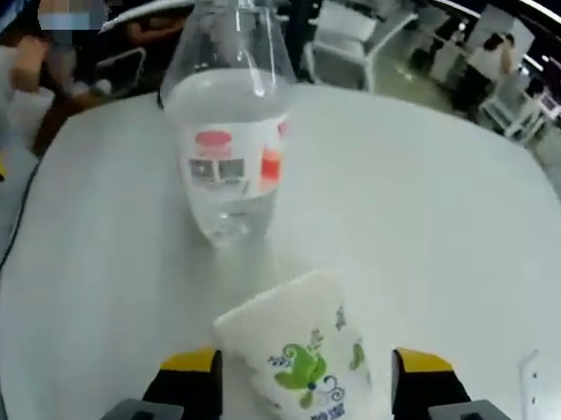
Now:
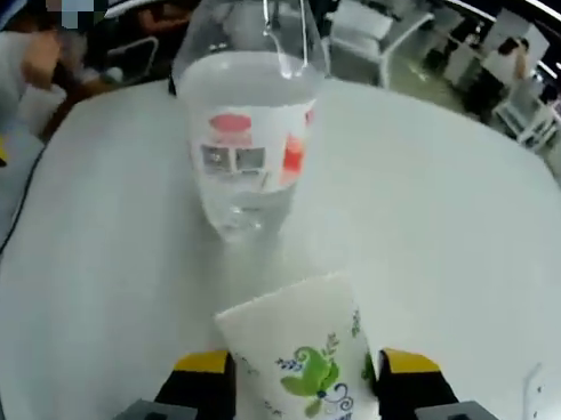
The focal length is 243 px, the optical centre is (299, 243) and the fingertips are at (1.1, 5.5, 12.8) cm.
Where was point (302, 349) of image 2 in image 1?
[289, 346]
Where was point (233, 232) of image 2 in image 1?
[221, 237]
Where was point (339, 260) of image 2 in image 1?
[328, 259]
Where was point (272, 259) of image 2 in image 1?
[261, 261]
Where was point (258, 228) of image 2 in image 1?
[245, 232]
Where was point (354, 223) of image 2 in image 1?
[338, 224]
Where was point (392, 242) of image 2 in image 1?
[377, 241]
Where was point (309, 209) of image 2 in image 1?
[294, 212]
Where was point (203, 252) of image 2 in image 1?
[195, 258]
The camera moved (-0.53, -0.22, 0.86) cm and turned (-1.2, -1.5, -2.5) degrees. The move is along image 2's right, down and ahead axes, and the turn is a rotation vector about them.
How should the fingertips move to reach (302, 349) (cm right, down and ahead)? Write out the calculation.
Match in image 1: (289, 346)
Lens distortion: too large to triangulate
Depth by eye ≈ 8.2 cm
Right of the camera ≈ 0.1 cm
Down from the camera ≈ 3.9 cm
Offset = (right, down, depth) - fingertips = (0.1, 3.9, 8.2) - (1.1, 5.5, 12.8) = (-1.0, -1.6, -4.6) cm
Would closing now pinch that exact spot? maybe
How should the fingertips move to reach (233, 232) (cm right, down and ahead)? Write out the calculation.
Match in image 1: (221, 237)
Lens distortion: small
Corrected for the turn = (221, 237) rotated by (1.2, 1.5, 2.5) degrees = (228, 229)
Disparity in x = 228 - 233 = -5 px, too small to triangulate
Depth by eye ≈ 15.0 cm
Right of the camera = (x - centre x) × depth / focal length = (233 - 299) × 15.0 / 243 = -4.1 cm
Down from the camera = (y - centre y) × depth / focal length = (232 - 243) × 15.0 / 243 = -0.7 cm
Offset = (right, down, depth) - fingertips = (-4.1, -0.7, 15.0) - (1.1, 5.5, 12.8) = (-5.2, -6.2, 2.2) cm
Would closing now pinch that exact spot? no
